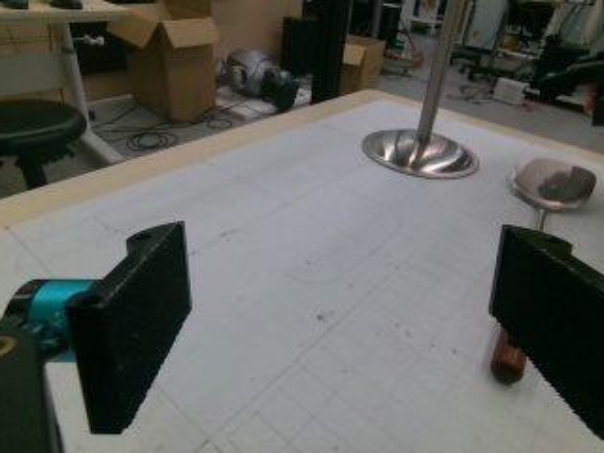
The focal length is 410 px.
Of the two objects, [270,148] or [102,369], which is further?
[270,148]

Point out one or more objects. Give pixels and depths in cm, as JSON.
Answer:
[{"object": "shallow polished bowl", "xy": [555, 182], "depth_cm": 46.3}]

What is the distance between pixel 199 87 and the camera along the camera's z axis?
2.241 m

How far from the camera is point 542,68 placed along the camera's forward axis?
3.123m

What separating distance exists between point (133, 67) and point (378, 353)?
8.263ft

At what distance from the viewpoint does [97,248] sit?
0.322 meters

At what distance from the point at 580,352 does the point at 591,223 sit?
1.397 feet

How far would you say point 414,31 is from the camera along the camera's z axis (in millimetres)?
4406

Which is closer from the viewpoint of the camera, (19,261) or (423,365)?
(423,365)

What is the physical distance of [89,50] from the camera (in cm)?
233.6

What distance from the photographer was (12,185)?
62.06 inches

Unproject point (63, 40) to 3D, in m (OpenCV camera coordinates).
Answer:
(-0.976, -0.760, 1.658)

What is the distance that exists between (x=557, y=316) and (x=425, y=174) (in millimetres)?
413

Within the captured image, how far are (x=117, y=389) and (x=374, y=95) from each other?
2.492 ft

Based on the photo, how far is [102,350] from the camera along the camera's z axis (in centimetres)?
6.4

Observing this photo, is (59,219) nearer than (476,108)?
Yes

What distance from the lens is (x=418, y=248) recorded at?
358 millimetres

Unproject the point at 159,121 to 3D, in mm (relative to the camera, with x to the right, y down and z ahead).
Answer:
(-789, -580, 2260)
